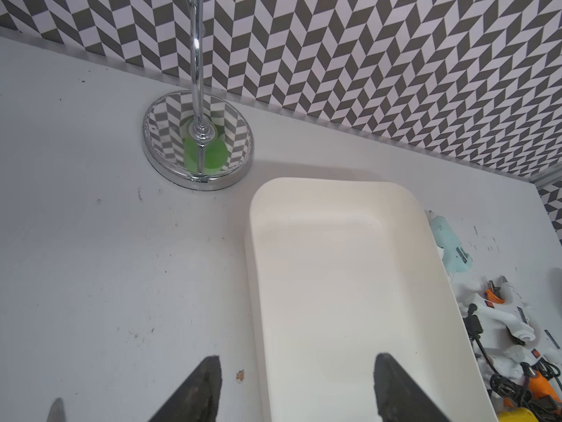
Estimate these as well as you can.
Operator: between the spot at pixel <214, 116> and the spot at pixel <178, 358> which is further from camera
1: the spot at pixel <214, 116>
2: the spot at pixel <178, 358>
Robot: 1
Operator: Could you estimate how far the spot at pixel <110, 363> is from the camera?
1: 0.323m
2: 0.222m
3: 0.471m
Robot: 2
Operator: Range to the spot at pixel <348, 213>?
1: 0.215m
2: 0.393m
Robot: 2
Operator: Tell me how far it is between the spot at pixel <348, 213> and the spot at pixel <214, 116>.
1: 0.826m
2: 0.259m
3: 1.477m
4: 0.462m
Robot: 2
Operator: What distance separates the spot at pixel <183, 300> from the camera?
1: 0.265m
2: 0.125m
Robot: 1
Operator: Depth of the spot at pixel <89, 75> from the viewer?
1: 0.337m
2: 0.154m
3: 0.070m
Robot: 1
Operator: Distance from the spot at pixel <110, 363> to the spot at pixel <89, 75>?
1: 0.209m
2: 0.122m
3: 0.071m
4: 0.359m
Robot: 4
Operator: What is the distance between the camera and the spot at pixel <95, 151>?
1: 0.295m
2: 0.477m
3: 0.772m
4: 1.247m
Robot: 1
